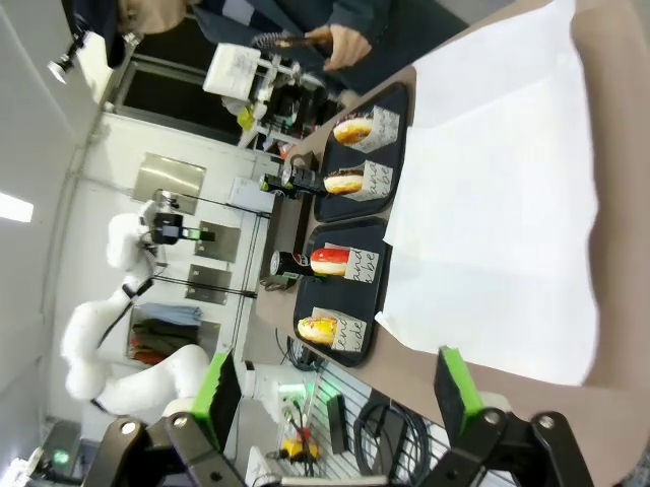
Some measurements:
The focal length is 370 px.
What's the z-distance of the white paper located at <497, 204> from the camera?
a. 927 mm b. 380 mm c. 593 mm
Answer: b
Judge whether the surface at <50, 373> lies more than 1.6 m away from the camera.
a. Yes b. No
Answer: a
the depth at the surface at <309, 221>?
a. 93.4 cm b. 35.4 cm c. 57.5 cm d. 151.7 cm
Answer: a
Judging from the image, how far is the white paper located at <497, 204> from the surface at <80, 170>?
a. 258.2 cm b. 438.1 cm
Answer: b
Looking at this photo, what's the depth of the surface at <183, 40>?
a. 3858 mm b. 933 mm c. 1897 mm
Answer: a
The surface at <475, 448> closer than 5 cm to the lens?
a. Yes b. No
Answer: b
